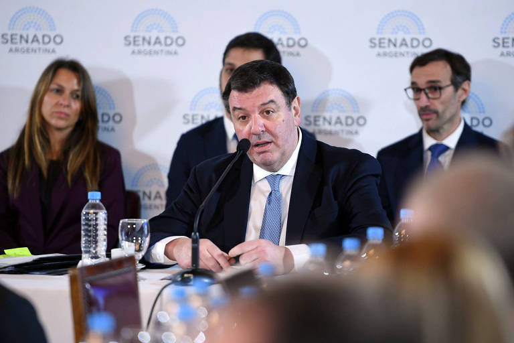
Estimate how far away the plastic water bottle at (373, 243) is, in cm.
517.0
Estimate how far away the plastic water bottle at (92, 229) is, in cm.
672.5
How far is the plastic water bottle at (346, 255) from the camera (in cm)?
583.0
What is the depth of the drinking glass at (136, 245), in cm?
644.8
